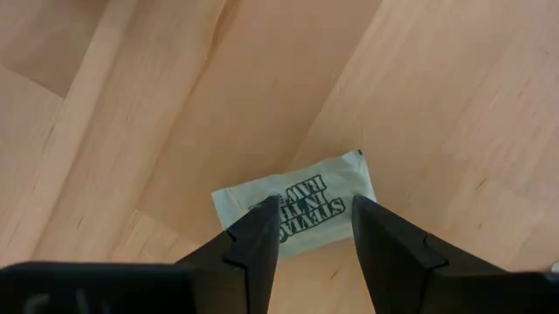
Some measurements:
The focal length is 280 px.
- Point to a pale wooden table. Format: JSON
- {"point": [437, 105]}
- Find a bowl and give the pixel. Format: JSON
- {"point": null}
